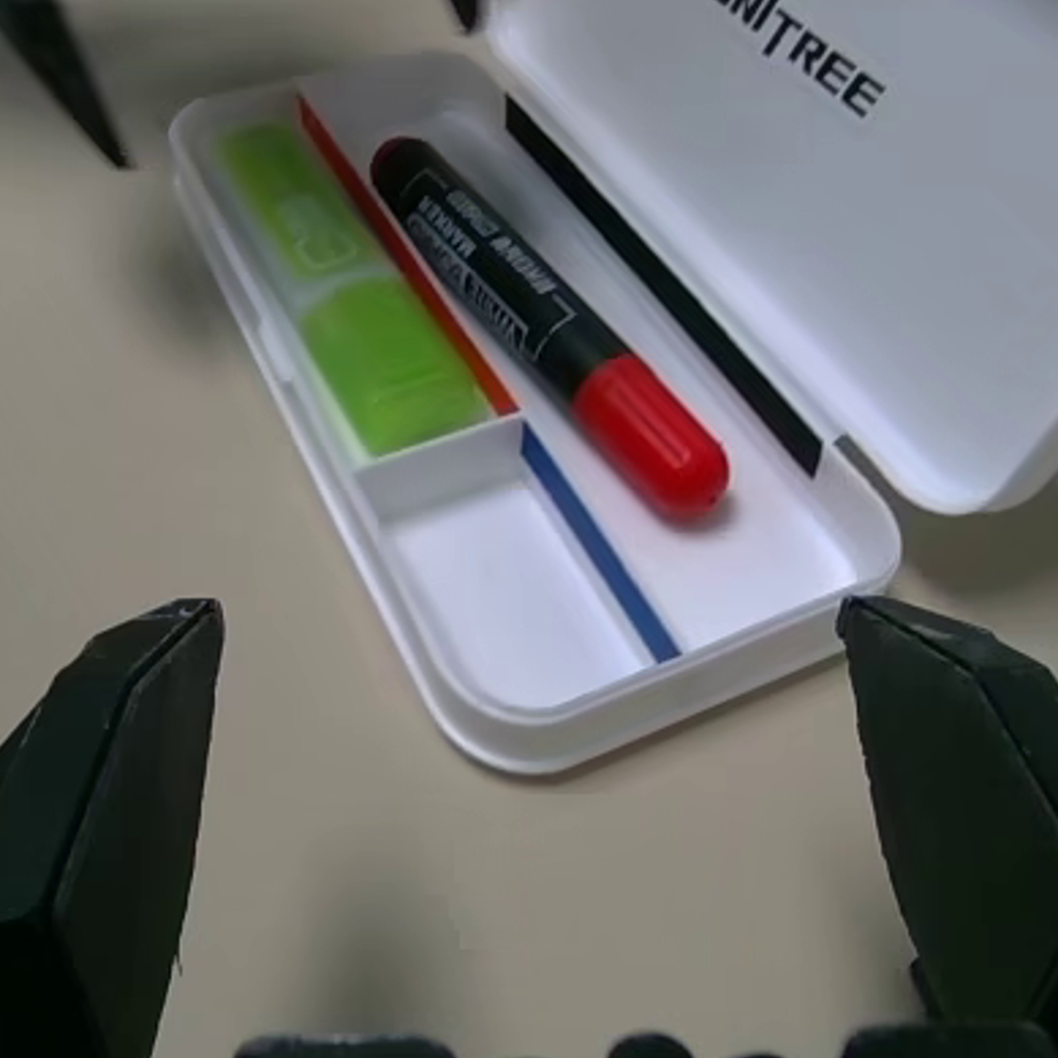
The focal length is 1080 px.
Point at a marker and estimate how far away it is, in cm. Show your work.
Pixel: (632, 414)
Edge pixels: (517, 354), (579, 297)
Size in pixels = √((579 - 517)² + (354 - 297)²) = 84 px
Physical size ≈ 1.7 cm
Distance from the camera = focal length × physical size / size in pixels = 1080 × 1.7 / 84 = 21.9 cm
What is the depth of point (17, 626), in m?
0.187
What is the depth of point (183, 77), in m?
0.298
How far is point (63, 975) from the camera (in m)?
0.077
